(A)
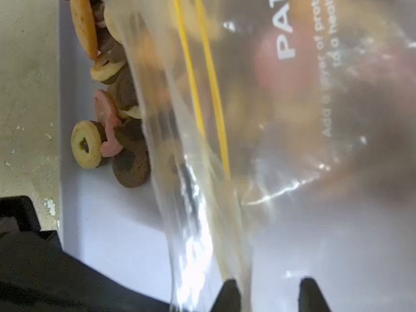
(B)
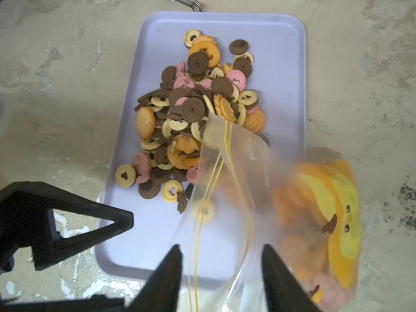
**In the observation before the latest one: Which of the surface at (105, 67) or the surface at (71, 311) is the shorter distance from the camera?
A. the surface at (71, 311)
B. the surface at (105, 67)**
A. the surface at (71, 311)

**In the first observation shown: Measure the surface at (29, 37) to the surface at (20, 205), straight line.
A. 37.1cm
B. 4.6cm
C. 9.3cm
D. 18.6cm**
D. 18.6cm

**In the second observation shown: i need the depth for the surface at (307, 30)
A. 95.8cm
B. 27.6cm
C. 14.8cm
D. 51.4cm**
B. 27.6cm

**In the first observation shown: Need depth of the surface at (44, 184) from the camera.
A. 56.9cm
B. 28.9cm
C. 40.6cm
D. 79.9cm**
B. 28.9cm

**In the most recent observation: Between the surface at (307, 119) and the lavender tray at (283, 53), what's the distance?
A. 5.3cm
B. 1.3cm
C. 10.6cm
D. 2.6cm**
C. 10.6cm

